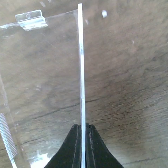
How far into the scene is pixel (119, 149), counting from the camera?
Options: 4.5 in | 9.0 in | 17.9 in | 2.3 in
4.5 in
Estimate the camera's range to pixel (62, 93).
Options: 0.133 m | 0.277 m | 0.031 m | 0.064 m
0.133 m
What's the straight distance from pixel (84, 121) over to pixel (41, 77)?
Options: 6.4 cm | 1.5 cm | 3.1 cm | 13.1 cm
6.4 cm
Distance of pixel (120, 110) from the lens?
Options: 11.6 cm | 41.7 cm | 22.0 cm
11.6 cm
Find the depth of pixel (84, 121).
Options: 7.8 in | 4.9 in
4.9 in
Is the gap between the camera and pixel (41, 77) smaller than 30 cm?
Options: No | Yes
Yes
